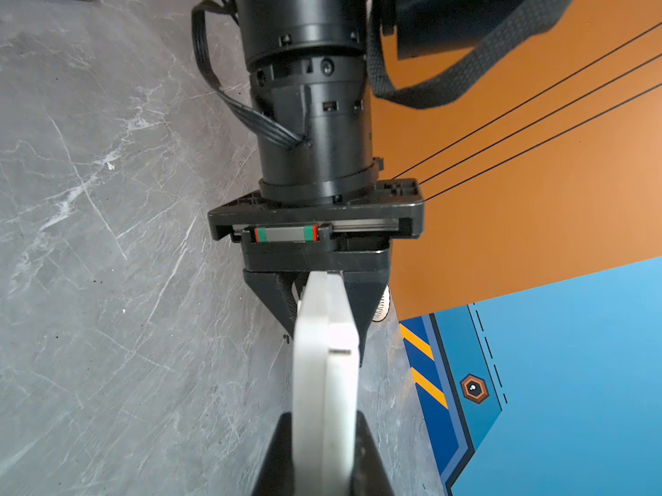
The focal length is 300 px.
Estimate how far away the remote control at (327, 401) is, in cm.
6.5
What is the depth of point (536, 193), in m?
0.490
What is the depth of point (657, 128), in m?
0.406
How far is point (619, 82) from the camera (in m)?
0.432
